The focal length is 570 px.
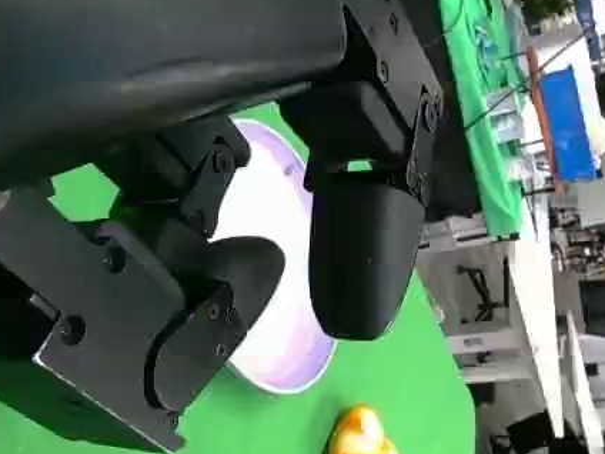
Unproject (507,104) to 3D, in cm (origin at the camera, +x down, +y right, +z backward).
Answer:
(-22.8, 38.0, -101.1)

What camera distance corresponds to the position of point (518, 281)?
1.20m

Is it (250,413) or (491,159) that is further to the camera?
(491,159)

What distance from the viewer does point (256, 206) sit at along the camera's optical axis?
424mm

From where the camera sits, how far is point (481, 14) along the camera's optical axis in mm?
1053

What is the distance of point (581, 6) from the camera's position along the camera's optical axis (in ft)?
15.44

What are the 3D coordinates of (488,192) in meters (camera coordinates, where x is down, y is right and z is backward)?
(-0.068, 0.359, -1.056)

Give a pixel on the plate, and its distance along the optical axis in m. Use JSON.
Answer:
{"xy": [286, 354], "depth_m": 0.419}

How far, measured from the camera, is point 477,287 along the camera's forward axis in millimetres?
3411

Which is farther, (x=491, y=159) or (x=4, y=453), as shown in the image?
(x=491, y=159)

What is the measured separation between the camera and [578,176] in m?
1.07

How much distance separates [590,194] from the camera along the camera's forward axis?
55.25 inches

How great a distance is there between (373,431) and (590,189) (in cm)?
120.1

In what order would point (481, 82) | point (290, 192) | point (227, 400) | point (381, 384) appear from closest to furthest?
point (227, 400) < point (290, 192) < point (381, 384) < point (481, 82)

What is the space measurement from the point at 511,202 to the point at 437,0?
41.5 cm

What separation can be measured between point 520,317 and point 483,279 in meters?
2.28

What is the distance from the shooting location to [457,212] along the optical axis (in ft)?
3.65

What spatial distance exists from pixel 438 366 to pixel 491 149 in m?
0.46
